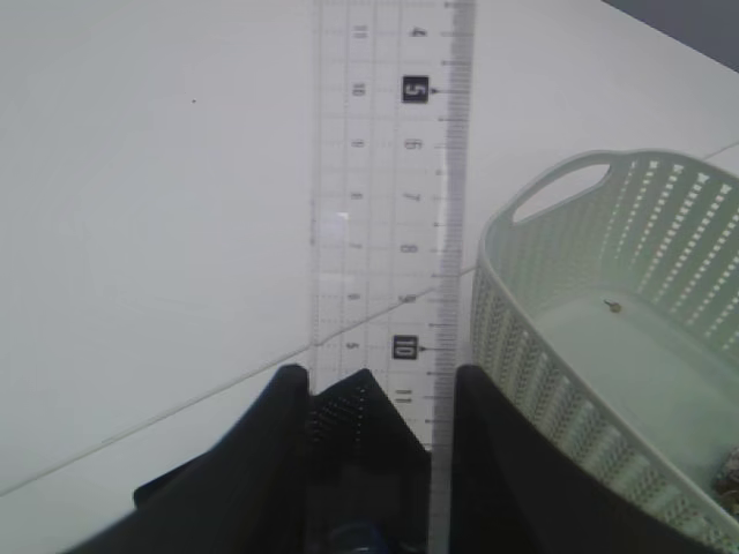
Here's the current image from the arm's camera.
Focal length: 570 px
I need to know: is the spot at pixel 647,57 nearer the camera than the spot at pixel 710,421 is? (yes/no)
=> No.
From the spot at pixel 359,252, how far is the spot at pixel 514,27 in centimetres? Just the number.
=> 55.4
depth of the spot at pixel 514,27
In centimetres, please. Just the number.
=> 59.1
Need to know the nearer one: the spot at pixel 565,267 or the spot at pixel 709,494.
=> spot at pixel 709,494
Need the farther of the spot at pixel 229,211 and the spot at pixel 359,252 from the camera.
=> spot at pixel 229,211
